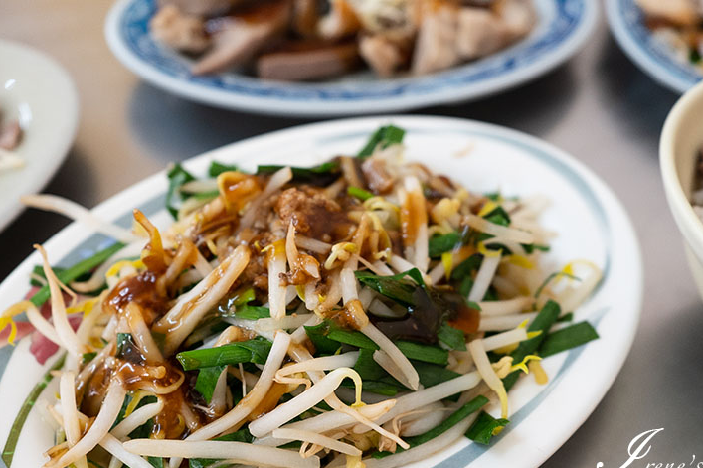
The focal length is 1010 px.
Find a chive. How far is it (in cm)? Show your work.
Location: (25, 413)
Edge pixels: (1, 460), (63, 353)
Size in pixels = √((63 − 1)² + (460 − 353)²) = 124 px
Actual size ≈ 3.9 cm
Distance = focal length × actual size / size in pixels = 1010 × 3.9 / 124 = 31.8 cm
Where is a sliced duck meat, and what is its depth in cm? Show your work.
Location: (308, 62)
Edge pixels: (257, 68), (358, 57)
Size in pixels = √((358 − 257)² + (68 − 57)²) = 102 px
Actual size ≈ 5.4 cm
Distance = focal length × actual size / size in pixels = 1010 × 5.4 / 102 = 53.5 cm
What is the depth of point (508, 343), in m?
0.34
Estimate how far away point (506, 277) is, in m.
0.38
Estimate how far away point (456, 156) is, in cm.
41.7
